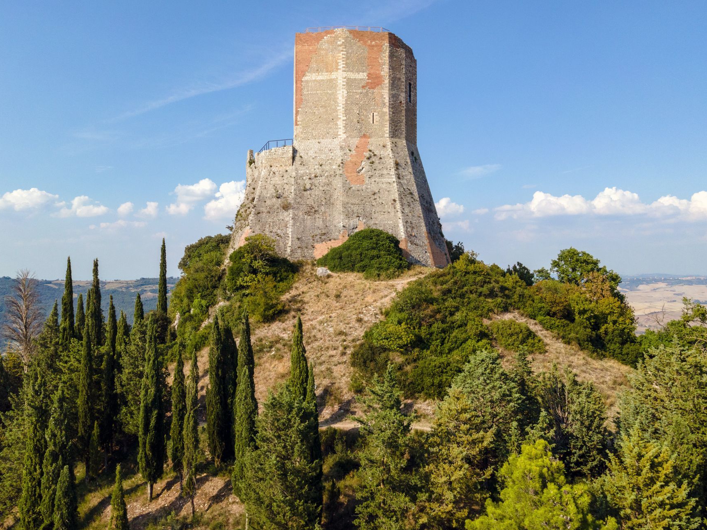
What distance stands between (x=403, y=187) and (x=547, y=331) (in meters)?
14.7

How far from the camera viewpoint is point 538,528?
561 inches

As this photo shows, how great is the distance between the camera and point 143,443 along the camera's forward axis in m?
21.1

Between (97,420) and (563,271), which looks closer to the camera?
(97,420)

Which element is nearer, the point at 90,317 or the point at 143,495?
the point at 143,495

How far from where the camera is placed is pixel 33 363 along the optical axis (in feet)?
96.8

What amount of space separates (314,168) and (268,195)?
3878 mm

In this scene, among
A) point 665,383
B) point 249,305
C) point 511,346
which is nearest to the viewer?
point 665,383

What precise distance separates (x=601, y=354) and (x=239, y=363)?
1871 cm

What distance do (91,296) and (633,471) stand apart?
1192 inches

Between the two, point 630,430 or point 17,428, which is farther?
point 17,428

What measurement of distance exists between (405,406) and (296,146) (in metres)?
21.7

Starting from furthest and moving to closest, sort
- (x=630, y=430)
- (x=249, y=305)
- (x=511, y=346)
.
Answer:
(x=249, y=305)
(x=511, y=346)
(x=630, y=430)

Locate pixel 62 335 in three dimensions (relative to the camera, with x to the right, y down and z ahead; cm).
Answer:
(-1794, 435, 3179)

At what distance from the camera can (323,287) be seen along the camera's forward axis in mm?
33419

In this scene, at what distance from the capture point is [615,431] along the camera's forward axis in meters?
20.8

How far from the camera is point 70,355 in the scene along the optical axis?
92.4ft

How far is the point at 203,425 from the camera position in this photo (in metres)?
24.9

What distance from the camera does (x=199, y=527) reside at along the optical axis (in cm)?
1907

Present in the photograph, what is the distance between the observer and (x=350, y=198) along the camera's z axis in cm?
3698

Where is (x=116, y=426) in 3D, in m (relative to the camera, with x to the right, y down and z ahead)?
(-11.38, 7.73, 24.78)

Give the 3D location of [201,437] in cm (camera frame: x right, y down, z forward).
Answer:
(-692, 784, 2358)

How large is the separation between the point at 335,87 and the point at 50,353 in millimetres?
25540
